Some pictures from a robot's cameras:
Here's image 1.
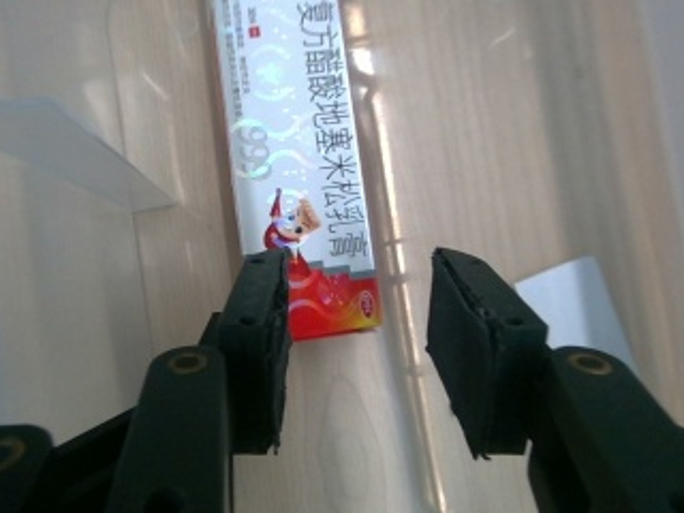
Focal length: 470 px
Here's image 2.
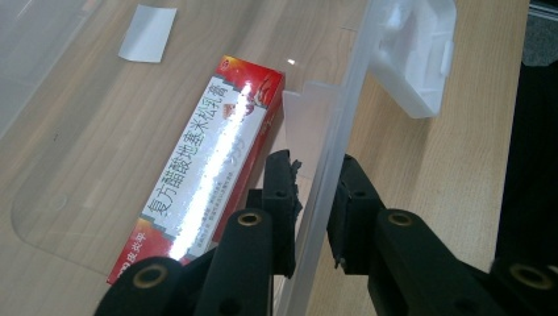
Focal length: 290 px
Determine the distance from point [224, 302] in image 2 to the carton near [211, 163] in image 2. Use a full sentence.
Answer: The estimated distance from the carton near [211, 163] in image 2 to point [224, 302] in image 2 is 123 mm.
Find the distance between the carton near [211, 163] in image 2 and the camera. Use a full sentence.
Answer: The camera is separated from the carton near [211, 163] in image 2 by 167 mm.
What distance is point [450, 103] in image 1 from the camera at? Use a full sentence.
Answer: Point [450, 103] in image 1 lies at roughly 175 mm from the camera.
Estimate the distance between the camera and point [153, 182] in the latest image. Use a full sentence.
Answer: The camera sees point [153, 182] in the latest image at a depth of 178 mm.
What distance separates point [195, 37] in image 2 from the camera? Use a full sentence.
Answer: The distance from the camera to point [195, 37] in image 2 comes out to 214 mm.
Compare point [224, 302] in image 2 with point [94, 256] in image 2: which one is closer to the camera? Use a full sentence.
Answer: Between point [224, 302] in image 2 and point [94, 256] in image 2, the one closer to the camera is point [224, 302] in image 2.
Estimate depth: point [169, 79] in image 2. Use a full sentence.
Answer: By my estimate, point [169, 79] in image 2 is 202 mm from the camera.
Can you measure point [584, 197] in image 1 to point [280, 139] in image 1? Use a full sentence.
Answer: The Euclidean distance from point [584, 197] in image 1 to point [280, 139] in image 1 measures 118 mm.
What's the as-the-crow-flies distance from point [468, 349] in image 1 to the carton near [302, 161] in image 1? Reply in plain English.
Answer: Straight-line distance, point [468, 349] in image 1 to the carton near [302, 161] in image 1: 79 mm.
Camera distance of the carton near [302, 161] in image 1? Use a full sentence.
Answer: The distance from the camera to the carton near [302, 161] in image 1 is 139 mm.
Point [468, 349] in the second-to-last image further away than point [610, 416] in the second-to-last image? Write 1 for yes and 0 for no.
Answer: 1
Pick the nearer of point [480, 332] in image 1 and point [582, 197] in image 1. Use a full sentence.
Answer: Comparing point [480, 332] in image 1 and point [582, 197] in image 1, the smaller distance from the camera belongs to point [480, 332] in image 1.
